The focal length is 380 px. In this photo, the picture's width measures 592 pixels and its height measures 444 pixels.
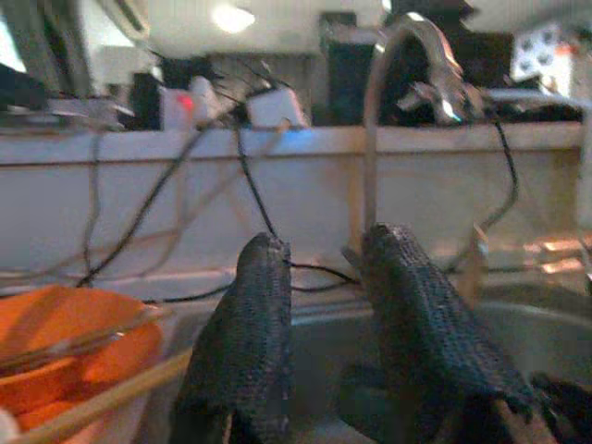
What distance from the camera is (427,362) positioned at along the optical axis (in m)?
0.060

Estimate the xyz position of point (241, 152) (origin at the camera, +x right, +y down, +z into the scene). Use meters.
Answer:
(-0.075, -0.091, 0.490)

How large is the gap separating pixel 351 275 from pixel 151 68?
15.74 inches

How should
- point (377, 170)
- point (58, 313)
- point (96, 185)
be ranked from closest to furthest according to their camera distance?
point (58, 313), point (96, 185), point (377, 170)

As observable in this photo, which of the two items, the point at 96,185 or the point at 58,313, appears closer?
the point at 58,313

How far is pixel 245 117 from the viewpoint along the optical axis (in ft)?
1.591

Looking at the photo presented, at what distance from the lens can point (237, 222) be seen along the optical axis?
0.517m

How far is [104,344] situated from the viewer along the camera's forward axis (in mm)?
333

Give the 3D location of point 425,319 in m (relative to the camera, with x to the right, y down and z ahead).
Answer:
(0.022, 0.017, 0.064)

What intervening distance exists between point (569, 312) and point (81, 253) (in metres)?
0.615

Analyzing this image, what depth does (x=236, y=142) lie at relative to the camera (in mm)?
491

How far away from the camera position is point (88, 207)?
475mm

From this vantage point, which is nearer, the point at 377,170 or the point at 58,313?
the point at 58,313

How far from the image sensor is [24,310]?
1.242 ft

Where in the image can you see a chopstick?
[111, 397]

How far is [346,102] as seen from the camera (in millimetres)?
560

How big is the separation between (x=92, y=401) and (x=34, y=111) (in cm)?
34.9

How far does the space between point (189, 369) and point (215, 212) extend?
457 millimetres

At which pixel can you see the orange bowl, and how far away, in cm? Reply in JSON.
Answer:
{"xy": [69, 314], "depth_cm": 38.2}
